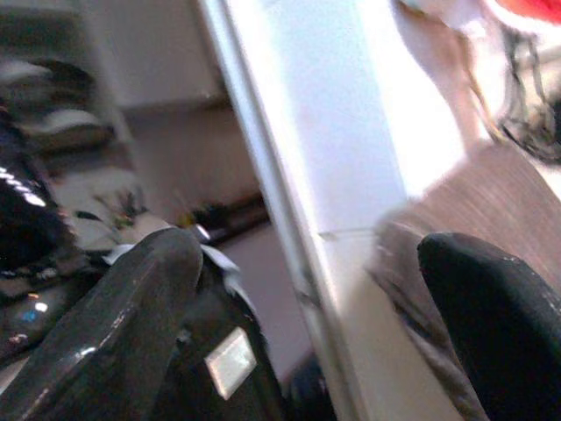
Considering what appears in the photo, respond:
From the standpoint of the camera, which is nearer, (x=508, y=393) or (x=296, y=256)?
(x=508, y=393)

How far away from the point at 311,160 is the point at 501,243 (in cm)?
21.8

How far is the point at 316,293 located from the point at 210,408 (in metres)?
0.190

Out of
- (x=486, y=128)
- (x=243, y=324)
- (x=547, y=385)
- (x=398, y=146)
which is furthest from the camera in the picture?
(x=486, y=128)

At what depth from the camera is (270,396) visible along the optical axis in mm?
466

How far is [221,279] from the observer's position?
439 millimetres

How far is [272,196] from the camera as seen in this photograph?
0.480m

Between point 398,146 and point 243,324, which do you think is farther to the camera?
point 243,324

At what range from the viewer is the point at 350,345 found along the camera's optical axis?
0.487 m

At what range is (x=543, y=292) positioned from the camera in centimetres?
6.4

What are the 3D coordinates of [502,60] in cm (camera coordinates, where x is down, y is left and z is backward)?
(-27.6, -39.8, -64.0)

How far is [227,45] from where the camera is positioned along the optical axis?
0.442 metres

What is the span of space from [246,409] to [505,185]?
15.70 inches

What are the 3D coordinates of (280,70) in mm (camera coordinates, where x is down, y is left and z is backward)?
(-169, 3, -422)

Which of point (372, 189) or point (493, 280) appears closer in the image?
point (493, 280)

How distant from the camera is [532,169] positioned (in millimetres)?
456

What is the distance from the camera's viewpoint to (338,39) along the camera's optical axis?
1.198 feet

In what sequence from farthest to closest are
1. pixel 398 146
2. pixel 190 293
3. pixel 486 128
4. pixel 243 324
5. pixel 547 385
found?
pixel 486 128 → pixel 243 324 → pixel 398 146 → pixel 190 293 → pixel 547 385

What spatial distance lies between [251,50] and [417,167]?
239 millimetres

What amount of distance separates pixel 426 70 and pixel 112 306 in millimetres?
459

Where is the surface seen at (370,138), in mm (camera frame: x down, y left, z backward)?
(-79, -92, -375)

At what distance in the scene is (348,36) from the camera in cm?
35.8

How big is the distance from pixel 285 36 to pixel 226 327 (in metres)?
0.344
